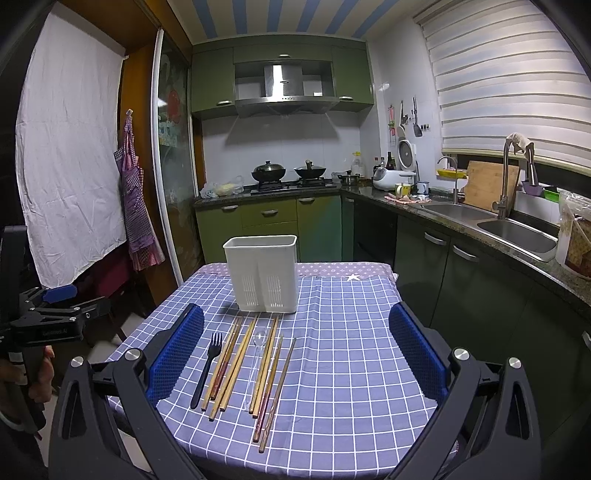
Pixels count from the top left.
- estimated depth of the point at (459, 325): 66 centimeters
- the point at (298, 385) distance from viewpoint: 29 centimeters
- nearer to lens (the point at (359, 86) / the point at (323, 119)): The point at (359, 86)
